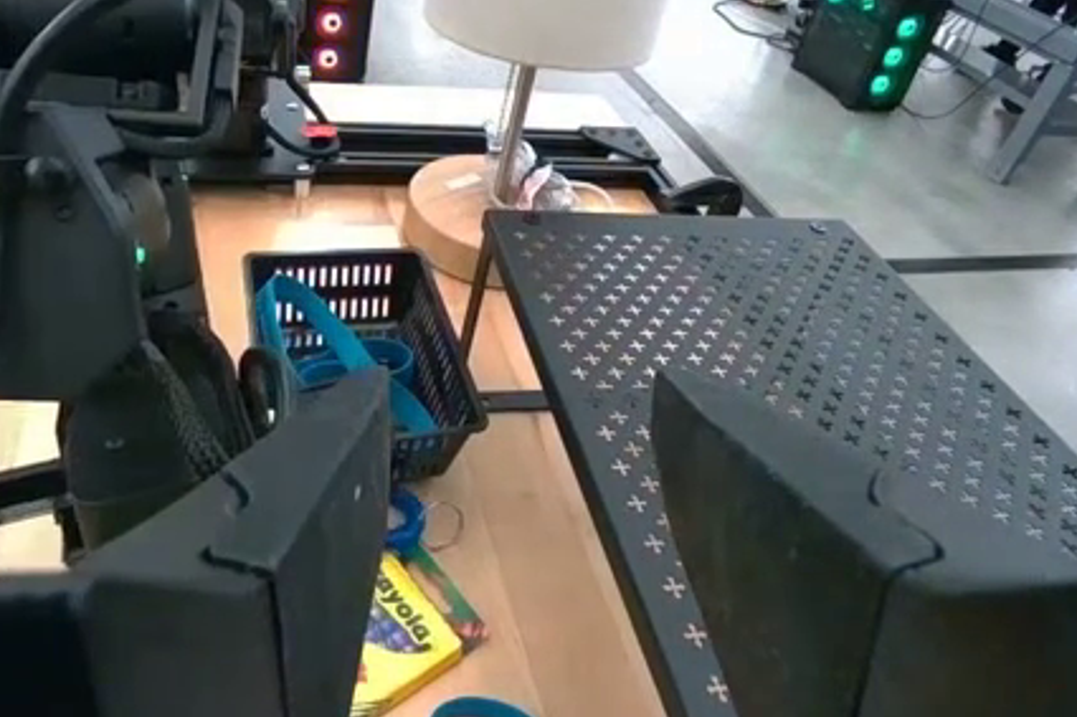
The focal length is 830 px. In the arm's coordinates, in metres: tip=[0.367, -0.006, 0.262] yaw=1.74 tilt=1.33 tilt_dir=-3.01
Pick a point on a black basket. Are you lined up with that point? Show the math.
Black basket: pixel (371, 282)
Spot straight below the gripper: below the picture
Gap right in the picture ≈ -0.031 m
Gap up in the picture ≈ 0.349 m
Picture right, in the arm's axes = (cos(yaw), sin(yaw)) = (cos(1.74), sin(1.74)) = (-0.168, 0.986)
Picture up, in the arm's axes = (-sin(yaw), cos(yaw)) = (-0.986, -0.168)
Move = gap right · picture right + gap up · picture up = -0.031 · (-0.168, 0.986) + 0.349 · (-0.986, -0.168) = (-0.339, -0.089) m
Goal = tip + move = (0.367, -0.006) + (-0.339, -0.089) = (0.028, -0.095) m
Length of the move = √((-0.339)² + (-0.089)²) = 0.350 m
Lined up (within 0.02 m)? 0.350 ≥ 0.02, so no
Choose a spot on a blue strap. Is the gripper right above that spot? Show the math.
Blue strap: pixel (282, 290)
Spot straight below the gripper: below the picture
Gap right in the picture ≈ -0.081 m
Gap up in the picture ≈ 0.305 m
Picture right, in the arm's axes = (cos(yaw), sin(yaw)) = (cos(1.74), sin(1.74)) = (-0.168, 0.986)
Picture up, in the arm's axes = (-sin(yaw), cos(yaw)) = (-0.986, -0.168)
Move = gap right · picture right + gap up · picture up = -0.081 · (-0.168, 0.986) + 0.305 · (-0.986, -0.168) = (-0.287, -0.131) m
Goal = tip + move = (0.367, -0.006) + (-0.287, -0.131) = (0.080, -0.137) m
Length of the move = √((-0.287)² + (-0.131)²) = 0.315 m
Lined up (within 0.02 m)? 0.315 ≥ 0.02, so no
